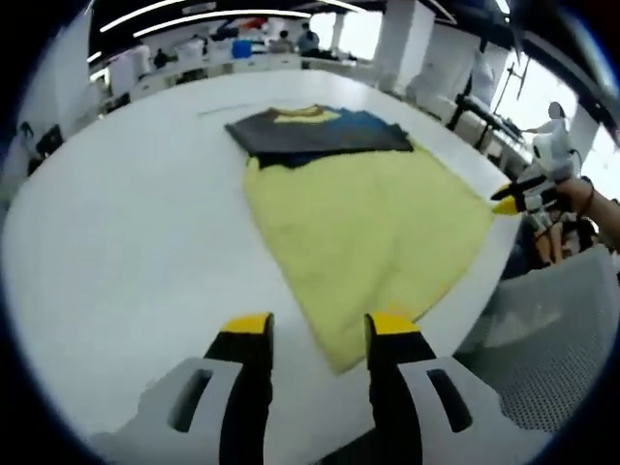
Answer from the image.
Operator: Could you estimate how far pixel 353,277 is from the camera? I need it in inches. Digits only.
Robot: 6.4
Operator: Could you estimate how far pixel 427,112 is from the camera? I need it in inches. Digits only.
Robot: 135.6
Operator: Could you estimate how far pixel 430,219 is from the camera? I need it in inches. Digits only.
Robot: 8.8
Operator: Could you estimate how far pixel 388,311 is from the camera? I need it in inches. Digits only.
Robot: 5.8
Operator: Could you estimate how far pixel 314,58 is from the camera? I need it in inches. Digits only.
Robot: 73.5
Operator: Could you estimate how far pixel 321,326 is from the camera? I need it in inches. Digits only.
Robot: 5.3
